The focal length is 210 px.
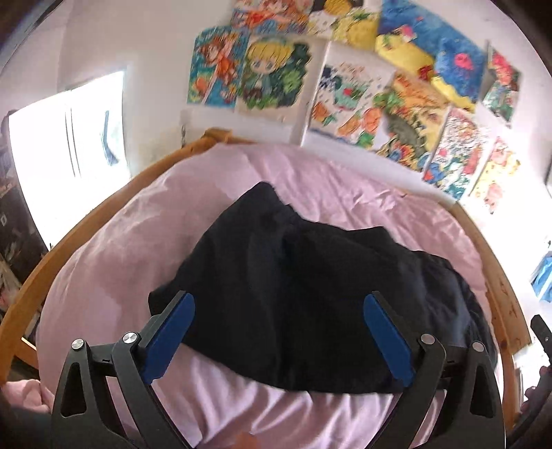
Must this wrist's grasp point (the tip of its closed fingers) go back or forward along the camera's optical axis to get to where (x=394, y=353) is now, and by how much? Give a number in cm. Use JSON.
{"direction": "back", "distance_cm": 6.0}

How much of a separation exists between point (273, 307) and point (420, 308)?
0.193 m

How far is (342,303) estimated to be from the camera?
231mm

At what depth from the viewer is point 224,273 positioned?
0.238 m

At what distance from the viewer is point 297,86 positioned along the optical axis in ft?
2.101

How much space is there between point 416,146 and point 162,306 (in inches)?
36.83

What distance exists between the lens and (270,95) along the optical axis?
680 mm

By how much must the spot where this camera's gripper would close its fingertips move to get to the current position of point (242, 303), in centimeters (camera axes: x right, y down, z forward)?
(-3.8, 4.3, 9.1)

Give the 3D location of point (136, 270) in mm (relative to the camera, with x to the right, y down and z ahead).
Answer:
(-197, 53, 246)

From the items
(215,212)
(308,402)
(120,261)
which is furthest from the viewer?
(215,212)

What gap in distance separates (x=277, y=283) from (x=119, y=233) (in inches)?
11.84

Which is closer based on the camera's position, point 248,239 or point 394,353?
point 394,353

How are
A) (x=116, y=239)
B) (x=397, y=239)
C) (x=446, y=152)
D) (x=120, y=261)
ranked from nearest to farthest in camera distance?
(x=120, y=261)
(x=116, y=239)
(x=397, y=239)
(x=446, y=152)

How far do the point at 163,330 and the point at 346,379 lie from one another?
0.204m

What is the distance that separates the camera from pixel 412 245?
53.8cm

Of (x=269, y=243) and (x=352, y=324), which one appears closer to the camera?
(x=352, y=324)

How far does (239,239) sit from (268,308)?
0.097 metres

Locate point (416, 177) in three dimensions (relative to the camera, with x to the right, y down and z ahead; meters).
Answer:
(0.597, -0.236, 0.747)

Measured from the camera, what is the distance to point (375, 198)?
64.9 cm

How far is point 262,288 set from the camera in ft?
0.781

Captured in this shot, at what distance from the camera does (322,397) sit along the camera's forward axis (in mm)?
202

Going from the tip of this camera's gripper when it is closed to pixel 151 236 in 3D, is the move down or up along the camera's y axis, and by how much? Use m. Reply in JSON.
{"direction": "up", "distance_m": 0.028}

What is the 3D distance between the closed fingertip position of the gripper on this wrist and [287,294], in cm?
12.0

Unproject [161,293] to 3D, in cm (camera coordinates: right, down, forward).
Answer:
(-13.5, 7.2, 21.3)

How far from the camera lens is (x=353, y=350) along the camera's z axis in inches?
7.75

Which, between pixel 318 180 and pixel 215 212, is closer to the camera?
pixel 215 212

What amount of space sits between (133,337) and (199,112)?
3.085 ft
